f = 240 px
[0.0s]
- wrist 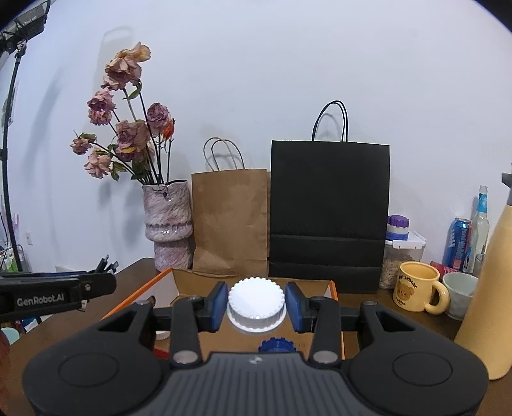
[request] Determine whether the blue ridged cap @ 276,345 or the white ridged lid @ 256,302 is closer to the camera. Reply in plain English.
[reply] In the depth comparison of the blue ridged cap @ 276,345 and the white ridged lid @ 256,302, the closer one is the white ridged lid.
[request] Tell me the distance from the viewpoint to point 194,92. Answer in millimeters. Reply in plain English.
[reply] The distance from the camera to point 194,92 comes out to 575 millimeters.
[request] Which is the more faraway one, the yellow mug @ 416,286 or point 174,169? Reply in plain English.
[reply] Of the yellow mug @ 416,286 and point 174,169, the more remote from the camera is point 174,169.
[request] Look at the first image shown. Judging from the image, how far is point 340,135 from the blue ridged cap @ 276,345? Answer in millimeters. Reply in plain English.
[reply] Straight-line distance, point 340,135 to the blue ridged cap @ 276,345: 487 millimeters.
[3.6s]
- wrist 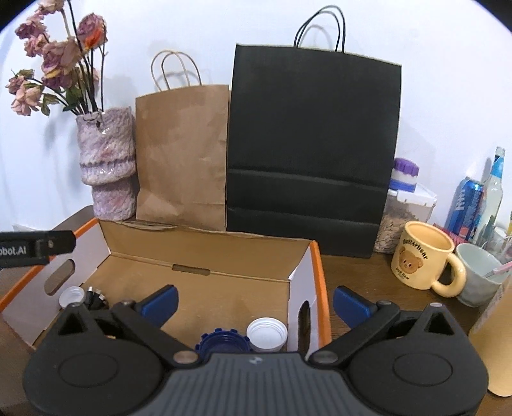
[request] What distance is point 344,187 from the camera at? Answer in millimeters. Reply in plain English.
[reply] Along the camera's viewing axis, point 344,187 is 337 millimeters out.
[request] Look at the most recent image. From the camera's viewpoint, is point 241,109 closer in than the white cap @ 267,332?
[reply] No
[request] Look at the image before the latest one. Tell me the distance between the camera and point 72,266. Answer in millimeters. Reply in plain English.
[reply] The estimated depth of point 72,266 from the camera is 906 millimeters.
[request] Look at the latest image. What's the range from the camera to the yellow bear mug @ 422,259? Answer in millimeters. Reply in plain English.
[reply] The yellow bear mug @ 422,259 is at a depth of 285 millimeters.
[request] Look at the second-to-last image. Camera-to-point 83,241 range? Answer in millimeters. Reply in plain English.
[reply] As far as I can tell, point 83,241 is 830 millimeters from the camera.
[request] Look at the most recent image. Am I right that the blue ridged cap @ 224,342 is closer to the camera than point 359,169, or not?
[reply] Yes
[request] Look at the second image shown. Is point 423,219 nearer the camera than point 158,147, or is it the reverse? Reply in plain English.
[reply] Between point 423,219 and point 158,147, the lens is nearest to point 423,219.
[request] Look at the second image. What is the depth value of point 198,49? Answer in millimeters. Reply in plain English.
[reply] The scene depth at point 198,49 is 356 millimeters.
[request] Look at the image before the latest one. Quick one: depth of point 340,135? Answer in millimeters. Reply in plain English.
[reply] Along the camera's viewing axis, point 340,135 is 526 millimeters out.
